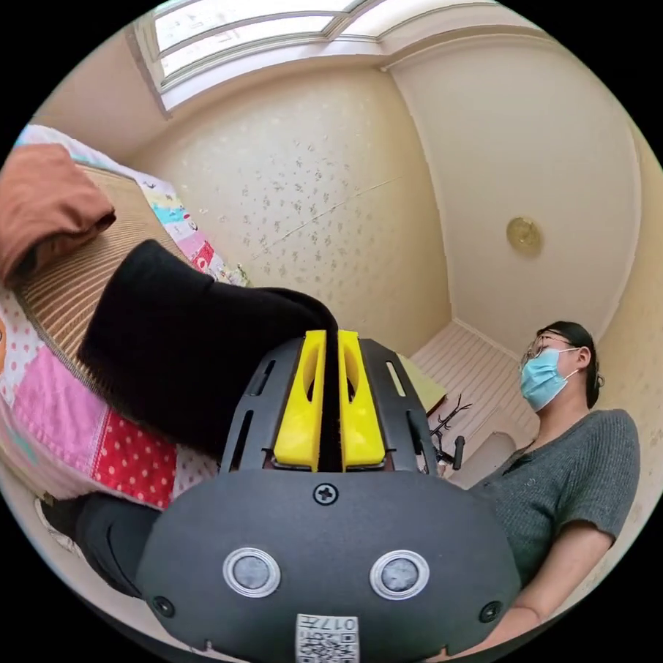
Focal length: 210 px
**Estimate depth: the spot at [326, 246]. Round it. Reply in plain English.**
It's about 2.0 m away.

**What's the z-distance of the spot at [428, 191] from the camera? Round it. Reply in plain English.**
The camera is 2.1 m from the spot at [428, 191].

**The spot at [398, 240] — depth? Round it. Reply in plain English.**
Somewhere near 2.3 m.

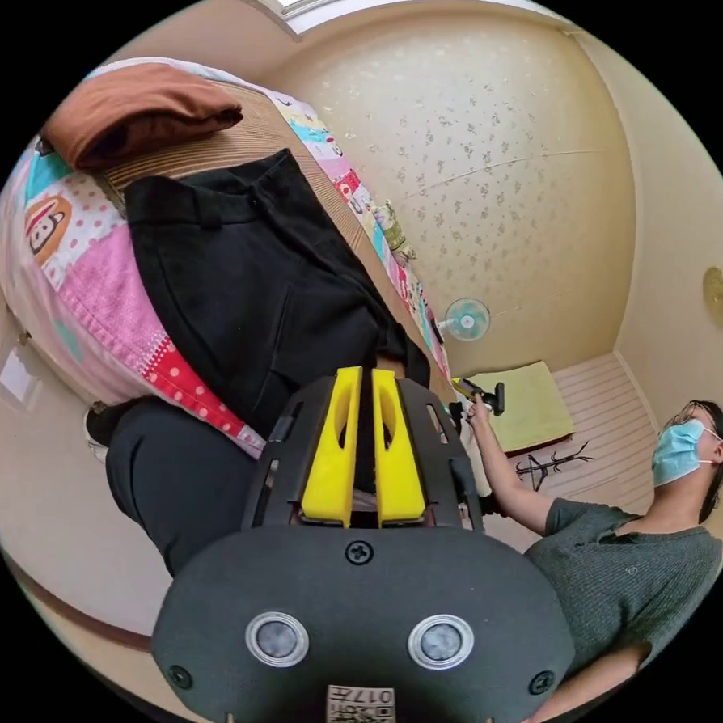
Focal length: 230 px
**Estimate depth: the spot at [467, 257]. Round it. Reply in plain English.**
It's about 1.8 m away.

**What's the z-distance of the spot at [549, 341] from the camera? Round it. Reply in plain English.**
The camera is 2.3 m from the spot at [549, 341].

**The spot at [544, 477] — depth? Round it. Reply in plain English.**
Somewhere near 1.9 m.

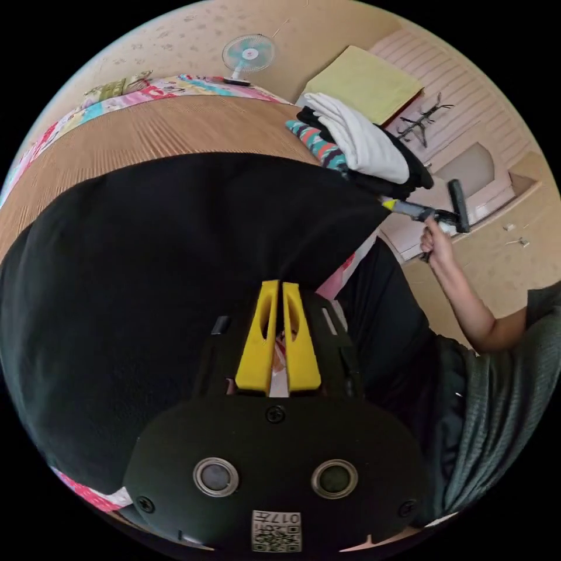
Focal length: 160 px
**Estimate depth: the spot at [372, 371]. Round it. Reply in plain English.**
It's about 0.3 m away.

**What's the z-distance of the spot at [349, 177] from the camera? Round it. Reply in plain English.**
The camera is 0.4 m from the spot at [349, 177].

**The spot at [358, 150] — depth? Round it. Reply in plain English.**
Somewhere near 0.3 m.

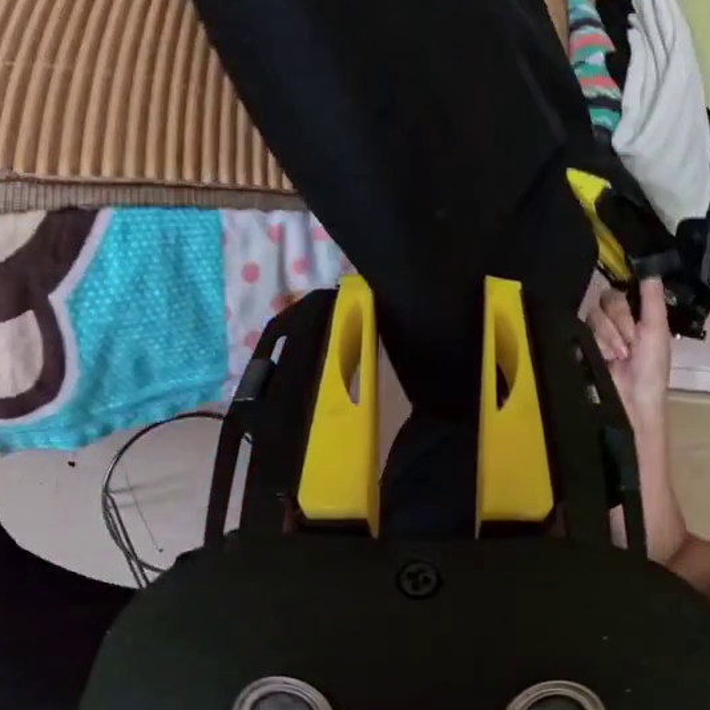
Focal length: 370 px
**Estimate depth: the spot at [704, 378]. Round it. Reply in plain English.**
It's about 1.8 m away.

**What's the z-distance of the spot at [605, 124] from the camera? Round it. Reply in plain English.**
The camera is 0.4 m from the spot at [605, 124].

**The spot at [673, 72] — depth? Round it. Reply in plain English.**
Somewhere near 0.3 m.

